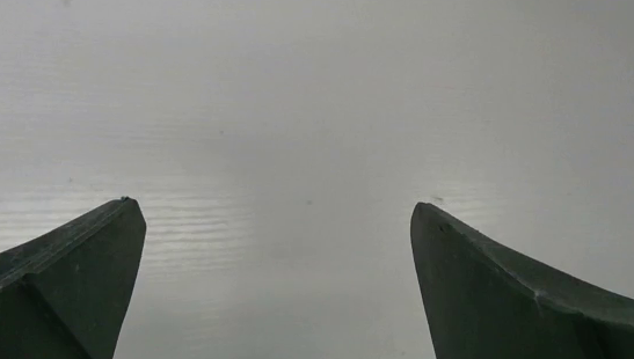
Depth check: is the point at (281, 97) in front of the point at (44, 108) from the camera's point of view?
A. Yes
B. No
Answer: B
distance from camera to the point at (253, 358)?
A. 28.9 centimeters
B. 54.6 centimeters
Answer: A
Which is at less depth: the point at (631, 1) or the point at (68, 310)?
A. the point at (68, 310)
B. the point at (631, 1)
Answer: A
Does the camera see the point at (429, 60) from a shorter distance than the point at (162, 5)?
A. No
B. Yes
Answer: A
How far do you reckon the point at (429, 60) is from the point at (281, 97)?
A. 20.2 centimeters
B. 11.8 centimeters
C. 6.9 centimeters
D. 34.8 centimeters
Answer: B
